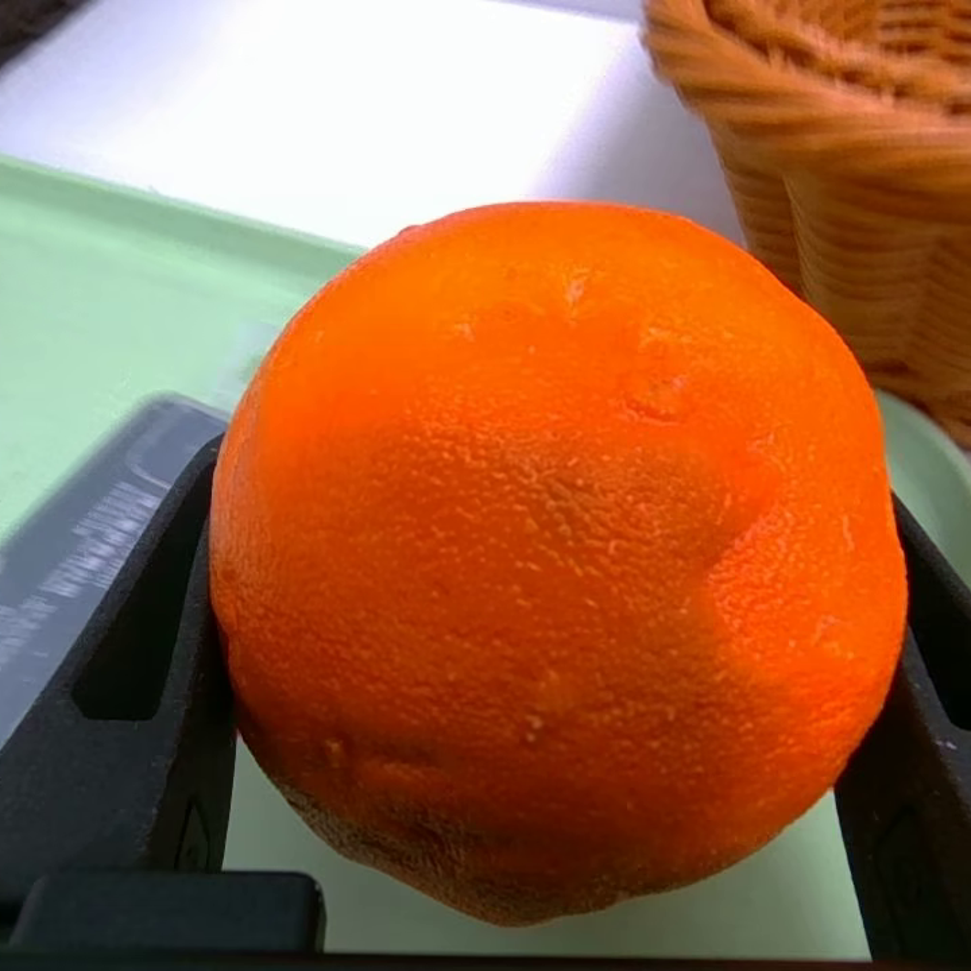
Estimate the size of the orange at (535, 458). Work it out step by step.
True size ~ 6.6 cm
Edge pixels: (483, 208), (627, 896)
Size in the image = sqrt((627 - 483)**2 + (896 - 208)**2) = 703 px
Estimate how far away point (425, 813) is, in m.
0.076
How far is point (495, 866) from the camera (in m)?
0.078
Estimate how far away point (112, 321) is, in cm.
22.5
